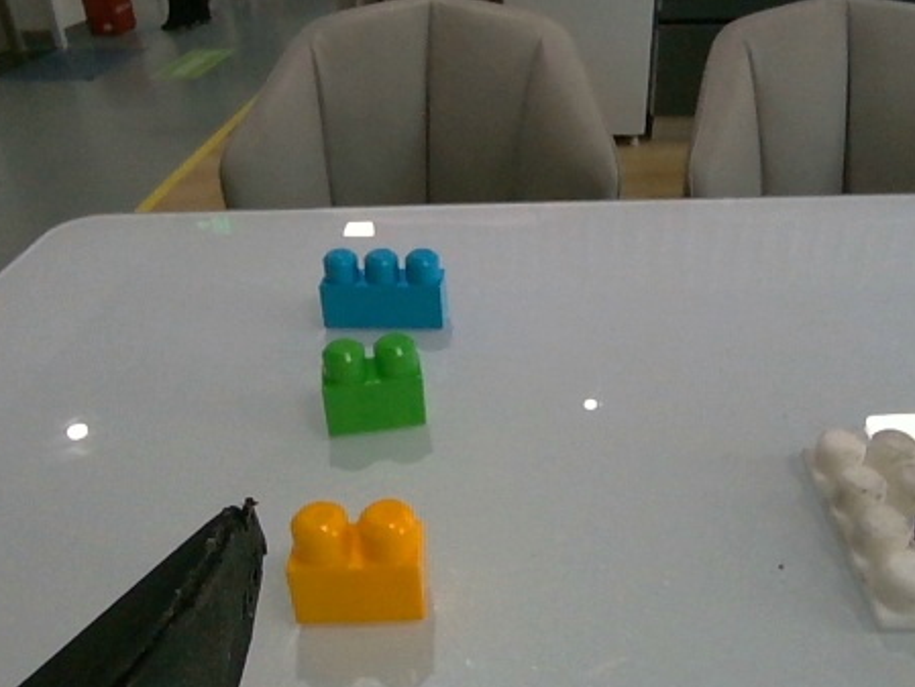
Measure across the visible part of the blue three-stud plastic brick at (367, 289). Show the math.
Real size ~ 9.7 cm
Edge pixels: (320, 289), (445, 289)
Size in pixels = 445 - 320 = 125 px
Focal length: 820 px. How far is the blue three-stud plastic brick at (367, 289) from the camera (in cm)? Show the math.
Depth = focal length * real size / size in pixels = 820 * 9.7 / 125 = 63.6 cm
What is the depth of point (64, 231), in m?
0.851
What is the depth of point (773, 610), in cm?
40.3
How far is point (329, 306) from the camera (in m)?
0.639
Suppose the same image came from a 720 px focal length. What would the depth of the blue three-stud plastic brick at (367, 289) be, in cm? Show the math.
Depth = focal length * real size / size in pixels = 720 * 9.7 / 125 = 55.9 cm
